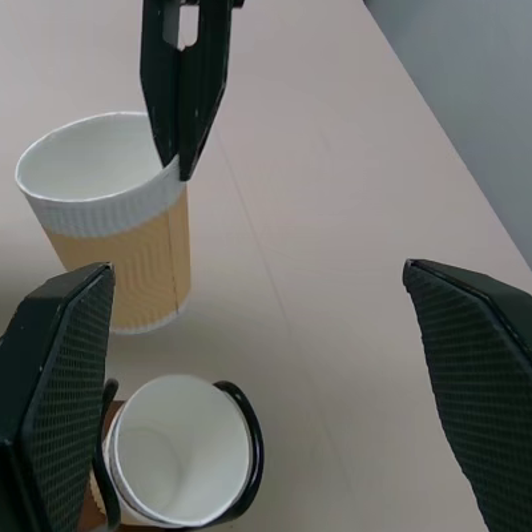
<question>Across, is the cup located at (138, 224) bigger than 30 millimetres? (yes/no)</question>
<answer>yes</answer>
<question>So how long's the cup located at (138, 224), in millimeters?</question>
<answer>It comes to about 107 millimetres.</answer>
